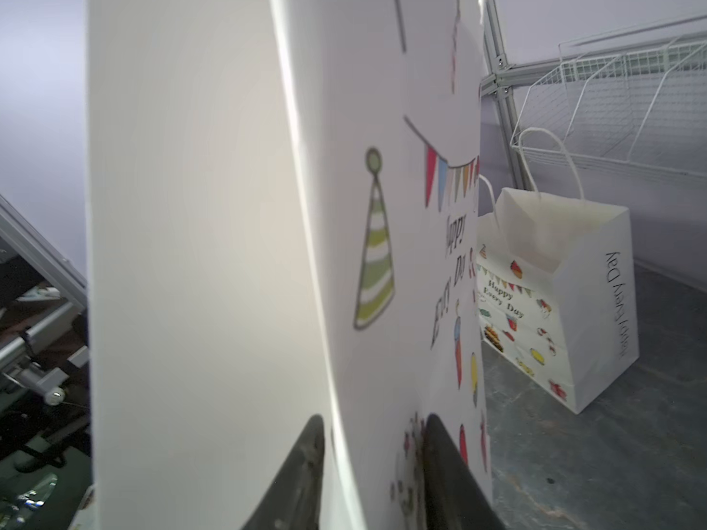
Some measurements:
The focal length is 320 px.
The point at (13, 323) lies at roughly 0.740 m from the camera.
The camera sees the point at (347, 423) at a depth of 0.069 m.
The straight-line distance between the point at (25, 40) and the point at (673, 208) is 1.117 m.
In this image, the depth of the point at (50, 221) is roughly 0.649 m.
